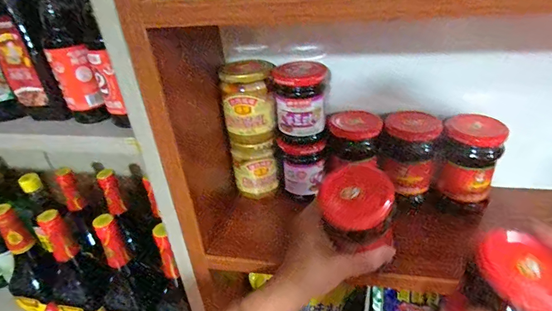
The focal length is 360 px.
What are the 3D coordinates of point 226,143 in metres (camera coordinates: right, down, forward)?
(-0.066, -0.016, 0.479)

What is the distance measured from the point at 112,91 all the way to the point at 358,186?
246 millimetres

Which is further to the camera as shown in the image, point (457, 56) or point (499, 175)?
point (499, 175)

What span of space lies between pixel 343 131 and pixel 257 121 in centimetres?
10.5

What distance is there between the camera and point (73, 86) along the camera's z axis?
13.99 inches

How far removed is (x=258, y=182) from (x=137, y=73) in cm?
22.9

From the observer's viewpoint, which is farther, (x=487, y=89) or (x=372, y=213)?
(x=487, y=89)

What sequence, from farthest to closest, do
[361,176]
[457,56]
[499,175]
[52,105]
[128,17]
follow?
1. [499,175]
2. [457,56]
3. [52,105]
4. [361,176]
5. [128,17]

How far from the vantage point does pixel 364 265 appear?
1.070 ft

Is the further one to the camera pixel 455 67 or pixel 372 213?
pixel 455 67

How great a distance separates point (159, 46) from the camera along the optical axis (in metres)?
0.307

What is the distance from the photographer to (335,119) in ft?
1.494

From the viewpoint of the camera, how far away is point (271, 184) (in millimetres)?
495

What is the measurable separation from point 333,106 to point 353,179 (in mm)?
168

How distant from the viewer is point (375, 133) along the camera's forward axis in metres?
0.428

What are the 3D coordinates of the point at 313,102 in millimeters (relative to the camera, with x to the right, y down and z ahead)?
(43, -61, 413)

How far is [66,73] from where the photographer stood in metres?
0.350

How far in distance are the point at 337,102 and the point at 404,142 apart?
9.8 cm

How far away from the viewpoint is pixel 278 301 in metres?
0.327

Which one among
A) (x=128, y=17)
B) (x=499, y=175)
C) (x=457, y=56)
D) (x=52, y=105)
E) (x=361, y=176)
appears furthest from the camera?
(x=499, y=175)

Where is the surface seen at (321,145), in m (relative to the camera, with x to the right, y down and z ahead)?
(0.057, -0.013, 0.451)

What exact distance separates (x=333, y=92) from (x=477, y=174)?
19.5 cm

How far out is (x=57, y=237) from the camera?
54.8 centimetres
